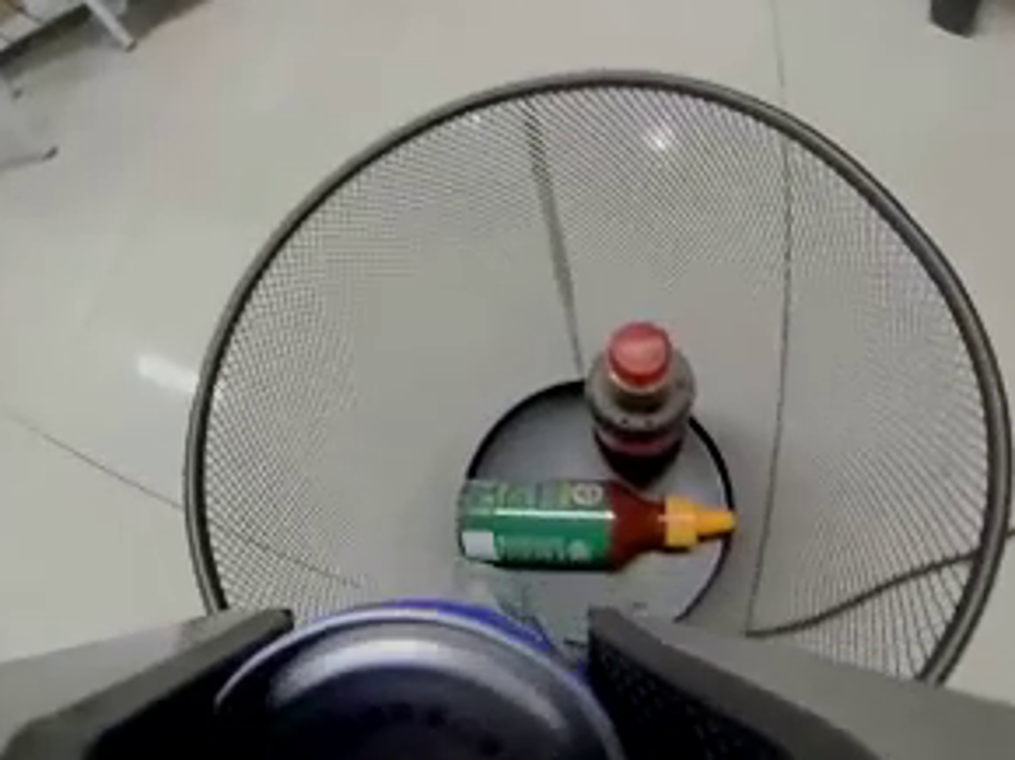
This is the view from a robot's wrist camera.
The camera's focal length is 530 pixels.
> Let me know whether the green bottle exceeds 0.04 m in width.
yes
